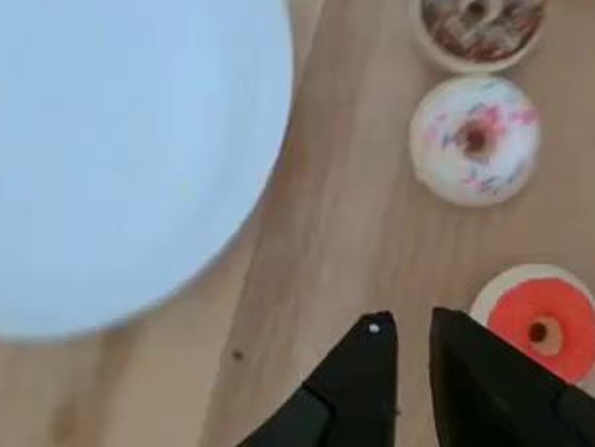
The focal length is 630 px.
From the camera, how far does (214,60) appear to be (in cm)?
22.7

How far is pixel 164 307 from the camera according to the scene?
0.24 m

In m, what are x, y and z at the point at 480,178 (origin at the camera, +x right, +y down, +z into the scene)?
(0.066, -0.016, 0.219)

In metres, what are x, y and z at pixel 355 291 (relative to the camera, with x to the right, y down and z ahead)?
(0.023, 0.026, 0.240)

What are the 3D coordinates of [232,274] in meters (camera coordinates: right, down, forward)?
(-0.025, 0.020, 0.244)

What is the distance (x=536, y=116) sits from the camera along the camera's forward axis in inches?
9.33

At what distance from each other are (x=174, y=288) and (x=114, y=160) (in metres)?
0.05

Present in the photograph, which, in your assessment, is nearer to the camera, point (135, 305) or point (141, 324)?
point (135, 305)

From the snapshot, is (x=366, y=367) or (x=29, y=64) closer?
(x=366, y=367)

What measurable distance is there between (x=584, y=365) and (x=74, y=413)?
0.19 metres

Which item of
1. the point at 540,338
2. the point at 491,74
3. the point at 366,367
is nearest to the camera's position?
the point at 366,367

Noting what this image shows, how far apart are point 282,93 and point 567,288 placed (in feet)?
0.40

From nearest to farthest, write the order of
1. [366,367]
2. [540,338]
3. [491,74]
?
[366,367] → [540,338] → [491,74]

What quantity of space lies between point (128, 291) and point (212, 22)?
0.332 ft

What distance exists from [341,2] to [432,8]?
0.04 m

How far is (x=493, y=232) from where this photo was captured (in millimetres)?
237

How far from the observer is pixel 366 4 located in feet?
0.80

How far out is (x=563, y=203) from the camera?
0.23 metres

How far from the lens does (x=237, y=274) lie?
24.4 centimetres

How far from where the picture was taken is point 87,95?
229 millimetres

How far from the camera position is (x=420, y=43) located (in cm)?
24.1

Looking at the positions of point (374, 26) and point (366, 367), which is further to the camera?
point (374, 26)

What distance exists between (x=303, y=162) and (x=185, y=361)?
0.291 feet
